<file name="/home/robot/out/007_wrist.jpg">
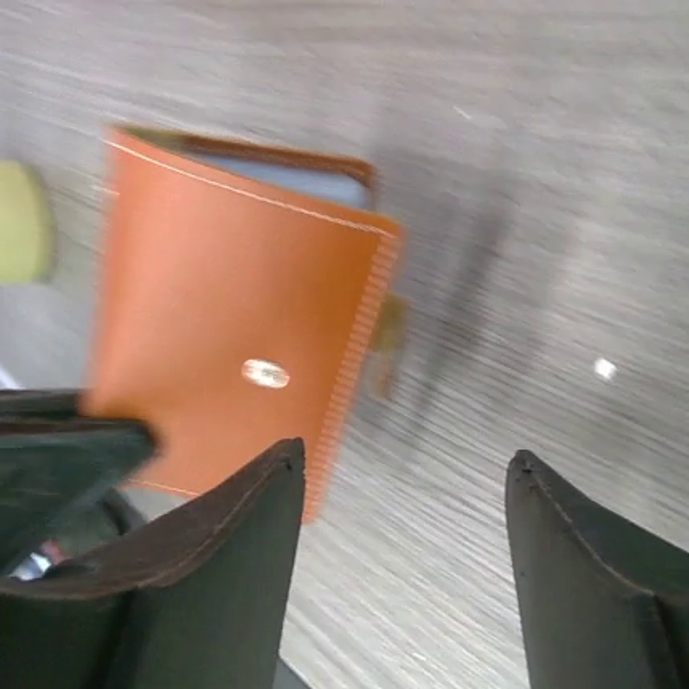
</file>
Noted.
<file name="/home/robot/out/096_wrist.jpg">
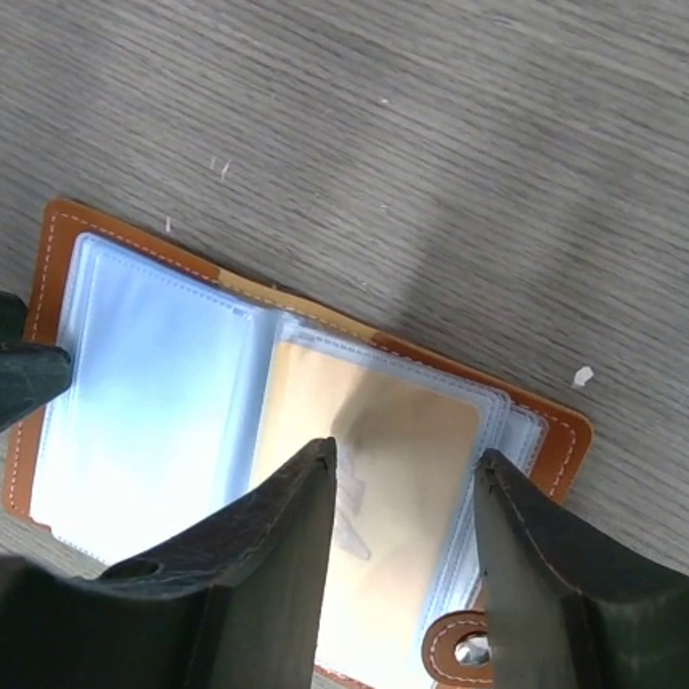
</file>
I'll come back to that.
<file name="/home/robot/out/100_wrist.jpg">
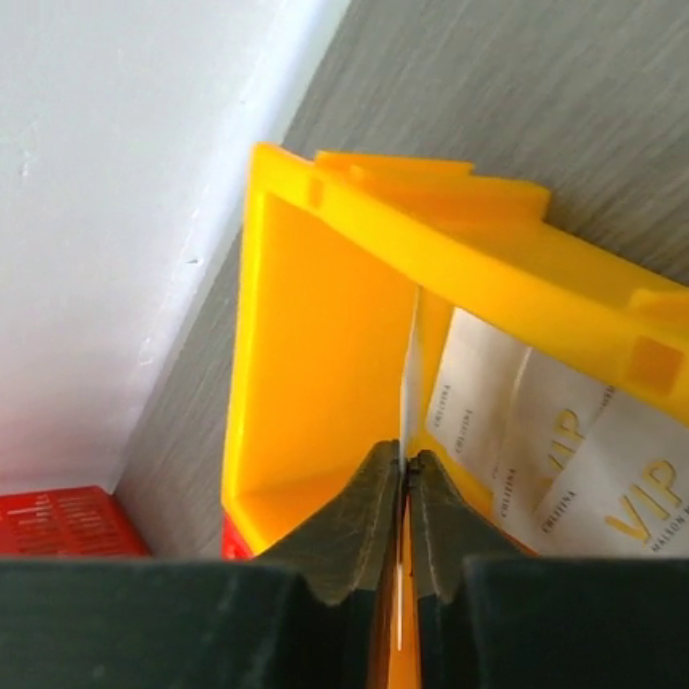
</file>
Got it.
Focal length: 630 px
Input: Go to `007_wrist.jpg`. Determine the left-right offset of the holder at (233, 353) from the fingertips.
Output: 1.8 inches to the left
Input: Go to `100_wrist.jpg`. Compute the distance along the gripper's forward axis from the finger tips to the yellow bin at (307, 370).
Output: 1.7 inches
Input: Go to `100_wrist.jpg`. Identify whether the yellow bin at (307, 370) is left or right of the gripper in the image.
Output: left
